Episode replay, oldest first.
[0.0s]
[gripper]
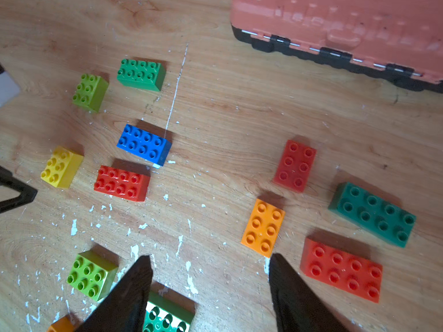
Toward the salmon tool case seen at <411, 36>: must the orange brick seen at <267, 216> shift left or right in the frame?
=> Right
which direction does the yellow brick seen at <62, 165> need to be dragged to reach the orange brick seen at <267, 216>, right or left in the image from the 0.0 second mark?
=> Right
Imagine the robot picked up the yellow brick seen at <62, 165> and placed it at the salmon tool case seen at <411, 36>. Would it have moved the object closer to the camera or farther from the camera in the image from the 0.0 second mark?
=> Closer
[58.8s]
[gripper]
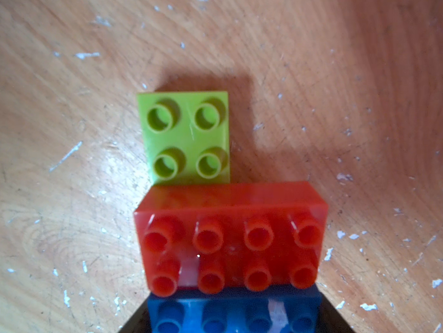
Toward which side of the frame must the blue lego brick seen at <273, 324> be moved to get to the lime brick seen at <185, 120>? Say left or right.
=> Left
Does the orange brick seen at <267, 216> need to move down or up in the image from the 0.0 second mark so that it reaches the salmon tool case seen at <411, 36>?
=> Up
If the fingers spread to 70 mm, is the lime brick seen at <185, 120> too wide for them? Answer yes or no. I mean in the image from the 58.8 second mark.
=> No
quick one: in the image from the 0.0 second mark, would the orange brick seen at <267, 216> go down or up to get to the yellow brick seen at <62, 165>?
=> Up
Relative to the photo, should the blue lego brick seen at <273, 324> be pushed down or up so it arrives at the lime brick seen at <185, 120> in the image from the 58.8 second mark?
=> Up
